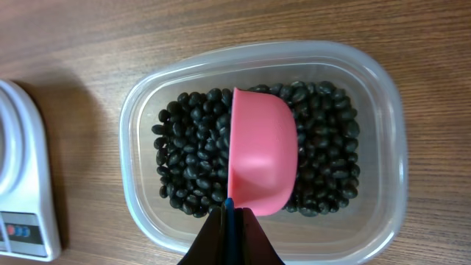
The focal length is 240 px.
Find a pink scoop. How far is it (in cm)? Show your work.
Pixel: (263, 136)
Edges: (260, 215), (266, 94)
Span in pixels = √((266 − 260)² + (215 − 94)²) = 121 px
Physical span ≈ 6.7 cm
Distance from the camera = focal length × physical span / span in pixels = 240 × 6.7 / 121 = 13.3 cm
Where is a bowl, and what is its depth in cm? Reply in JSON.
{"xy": [341, 238], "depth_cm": 18.4}
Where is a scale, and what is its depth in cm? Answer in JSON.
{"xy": [30, 241], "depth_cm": 27.6}
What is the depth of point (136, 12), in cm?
23.3
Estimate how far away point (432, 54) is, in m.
0.160
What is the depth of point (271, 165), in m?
0.123
